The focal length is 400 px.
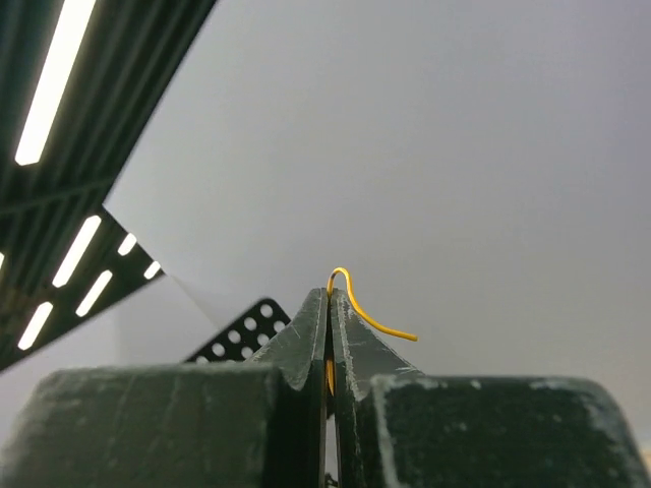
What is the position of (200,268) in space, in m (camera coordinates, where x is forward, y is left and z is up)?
(1.127, 0.374, -0.053)

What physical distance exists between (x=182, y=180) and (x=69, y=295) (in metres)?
4.530

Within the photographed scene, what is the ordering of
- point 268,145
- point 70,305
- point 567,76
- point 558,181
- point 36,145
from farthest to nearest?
point 70,305 > point 36,145 > point 268,145 > point 558,181 > point 567,76

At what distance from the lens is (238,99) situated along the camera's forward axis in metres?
0.865

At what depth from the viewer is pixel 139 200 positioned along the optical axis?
3.729 feet

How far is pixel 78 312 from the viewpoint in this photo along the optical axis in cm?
460.8

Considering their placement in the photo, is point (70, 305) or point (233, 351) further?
point (70, 305)

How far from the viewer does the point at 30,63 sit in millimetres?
1936

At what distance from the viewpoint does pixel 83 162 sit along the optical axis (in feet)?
9.532

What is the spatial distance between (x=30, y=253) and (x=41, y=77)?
2.265 meters

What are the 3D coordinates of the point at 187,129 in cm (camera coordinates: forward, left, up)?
(95.9, 35.2, 29.0)

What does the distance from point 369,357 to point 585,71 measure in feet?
2.312

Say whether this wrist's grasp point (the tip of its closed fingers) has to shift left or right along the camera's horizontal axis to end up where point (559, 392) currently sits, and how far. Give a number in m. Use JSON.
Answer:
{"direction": "right", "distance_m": 0.020}

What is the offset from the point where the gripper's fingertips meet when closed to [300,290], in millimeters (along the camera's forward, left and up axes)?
(852, 81, -82)

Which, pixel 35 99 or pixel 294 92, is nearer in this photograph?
pixel 294 92

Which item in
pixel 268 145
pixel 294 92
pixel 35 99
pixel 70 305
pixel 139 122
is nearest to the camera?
pixel 294 92

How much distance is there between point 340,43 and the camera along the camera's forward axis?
73.0cm

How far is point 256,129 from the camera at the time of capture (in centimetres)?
87.5

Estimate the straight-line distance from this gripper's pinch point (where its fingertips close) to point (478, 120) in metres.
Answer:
0.645

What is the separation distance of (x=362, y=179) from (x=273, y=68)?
0.942 ft

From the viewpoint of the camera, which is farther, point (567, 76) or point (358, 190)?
point (358, 190)

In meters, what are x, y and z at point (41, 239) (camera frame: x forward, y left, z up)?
(3.518, 2.603, 0.095)

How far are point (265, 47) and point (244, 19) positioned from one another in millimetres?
70

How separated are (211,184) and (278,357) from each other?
0.973m

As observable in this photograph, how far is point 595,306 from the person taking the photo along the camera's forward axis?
0.738 metres

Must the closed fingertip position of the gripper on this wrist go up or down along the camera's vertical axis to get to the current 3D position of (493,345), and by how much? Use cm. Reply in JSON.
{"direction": "down", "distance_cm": 18.6}

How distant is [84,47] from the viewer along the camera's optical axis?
76.91 inches
